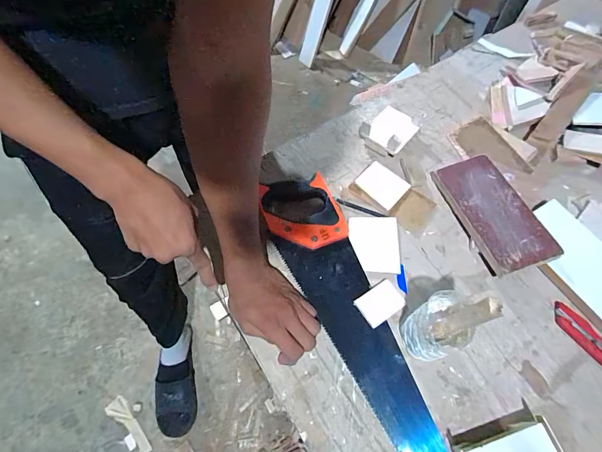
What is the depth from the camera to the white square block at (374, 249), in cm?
52.4
